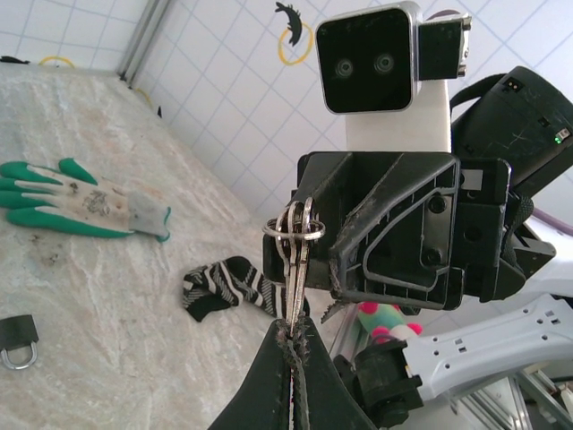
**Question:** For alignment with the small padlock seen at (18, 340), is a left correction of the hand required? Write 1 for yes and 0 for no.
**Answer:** 1

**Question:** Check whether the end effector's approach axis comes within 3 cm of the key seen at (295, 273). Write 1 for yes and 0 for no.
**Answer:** 1

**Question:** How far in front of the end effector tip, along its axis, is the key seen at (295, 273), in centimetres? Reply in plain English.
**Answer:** The key seen at (295, 273) lies ahead of the gripper tips, along the gripper axis, by 1.2 cm.

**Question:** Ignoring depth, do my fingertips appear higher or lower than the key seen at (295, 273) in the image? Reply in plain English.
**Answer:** The fingertips are lower in the image.

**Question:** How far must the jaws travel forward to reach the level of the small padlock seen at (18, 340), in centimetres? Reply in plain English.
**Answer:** Along where the gripper points, the separation between its tips and the small padlock seen at (18, 340) is 16.0 cm.

